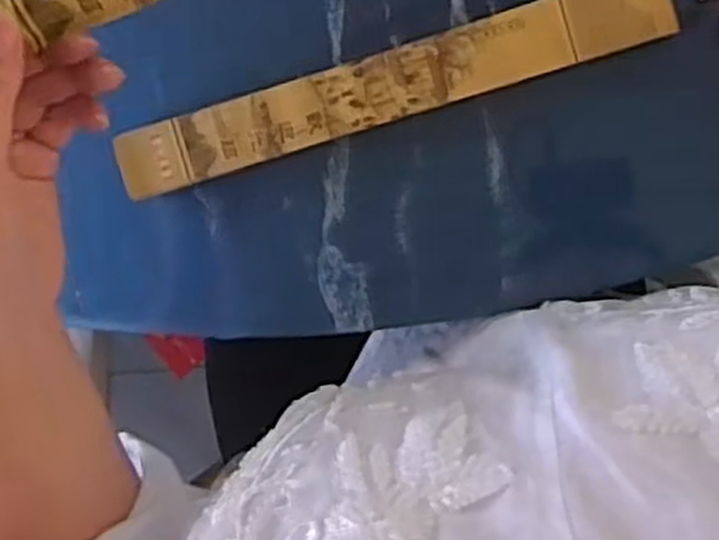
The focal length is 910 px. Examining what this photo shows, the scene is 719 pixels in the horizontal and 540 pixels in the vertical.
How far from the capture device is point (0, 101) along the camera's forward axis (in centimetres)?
32.5

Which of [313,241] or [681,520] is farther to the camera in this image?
[313,241]

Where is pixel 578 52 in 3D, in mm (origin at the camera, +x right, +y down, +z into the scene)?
(99, -98, 404)

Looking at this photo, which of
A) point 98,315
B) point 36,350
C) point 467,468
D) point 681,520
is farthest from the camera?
point 98,315

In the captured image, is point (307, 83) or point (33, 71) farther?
point (307, 83)

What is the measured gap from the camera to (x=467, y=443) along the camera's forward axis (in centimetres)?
32.3

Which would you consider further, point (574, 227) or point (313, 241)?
point (574, 227)

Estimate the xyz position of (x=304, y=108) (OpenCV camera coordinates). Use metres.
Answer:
(-0.025, -0.075, 0.431)

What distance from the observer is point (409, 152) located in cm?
44.2

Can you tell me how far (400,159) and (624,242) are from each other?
0.465m

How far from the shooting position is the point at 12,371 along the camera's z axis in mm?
358

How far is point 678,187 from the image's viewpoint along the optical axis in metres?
0.798

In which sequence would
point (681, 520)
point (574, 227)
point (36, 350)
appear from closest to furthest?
point (681, 520)
point (36, 350)
point (574, 227)

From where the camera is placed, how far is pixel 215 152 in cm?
44.3

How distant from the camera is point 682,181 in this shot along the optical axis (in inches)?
31.21

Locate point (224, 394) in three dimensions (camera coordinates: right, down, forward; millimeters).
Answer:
(-107, 100, 749)

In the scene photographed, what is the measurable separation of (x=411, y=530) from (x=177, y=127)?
23.7cm

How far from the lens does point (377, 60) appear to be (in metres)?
0.422

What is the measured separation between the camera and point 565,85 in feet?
2.767

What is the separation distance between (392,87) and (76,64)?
0.144m

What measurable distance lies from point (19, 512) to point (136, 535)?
0.052 metres

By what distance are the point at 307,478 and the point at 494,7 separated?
0.764ft

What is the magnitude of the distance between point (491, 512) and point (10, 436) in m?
0.194
